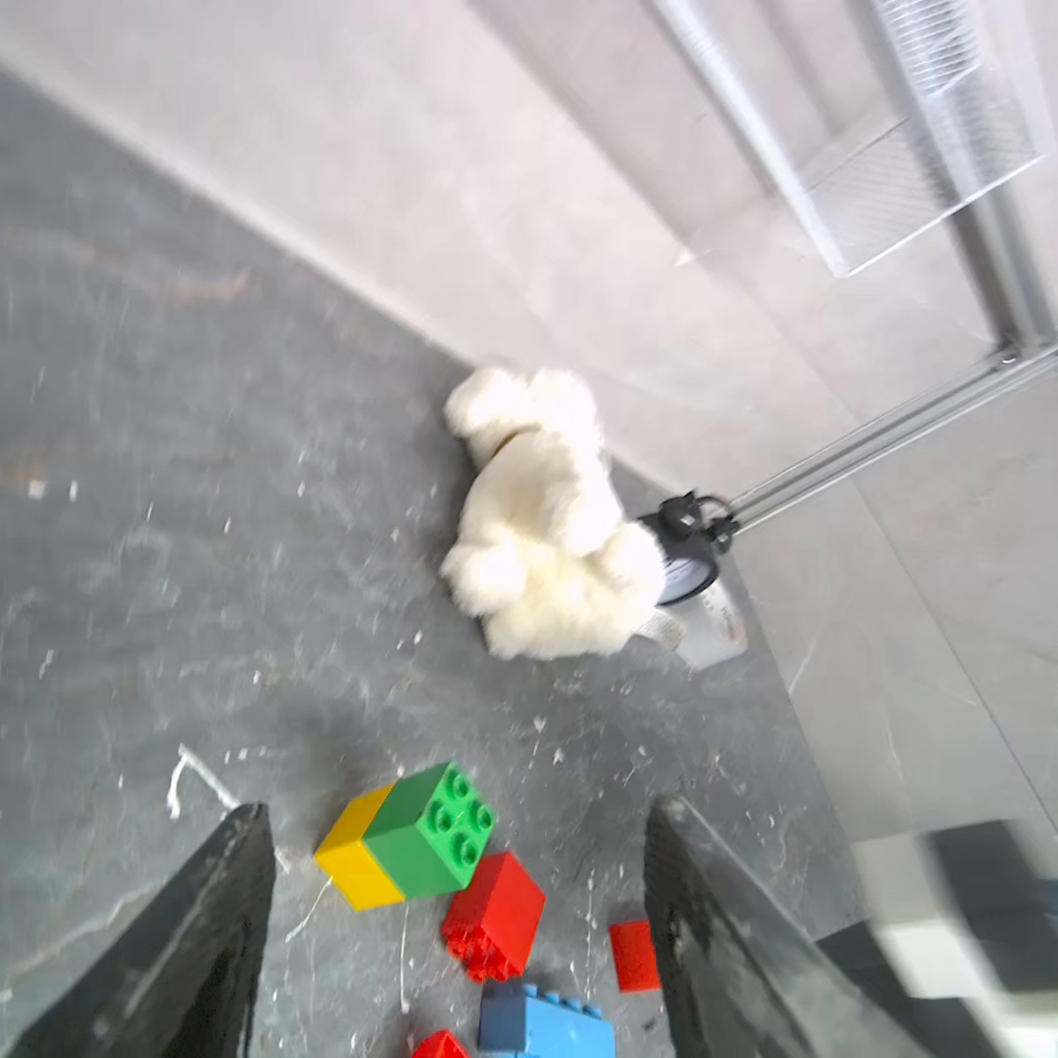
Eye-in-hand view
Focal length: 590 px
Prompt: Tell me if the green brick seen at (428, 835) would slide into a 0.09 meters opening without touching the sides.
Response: Yes

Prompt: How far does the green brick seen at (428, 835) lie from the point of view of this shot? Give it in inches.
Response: Roughly 9.1 inches from the viewpoint.

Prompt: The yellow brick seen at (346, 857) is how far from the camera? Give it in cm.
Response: 26.1 centimeters.

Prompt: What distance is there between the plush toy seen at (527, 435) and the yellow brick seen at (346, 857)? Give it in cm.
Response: Close to 29.0 centimeters.

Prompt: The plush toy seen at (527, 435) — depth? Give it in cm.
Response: Roughly 44.9 centimeters from the viewpoint.

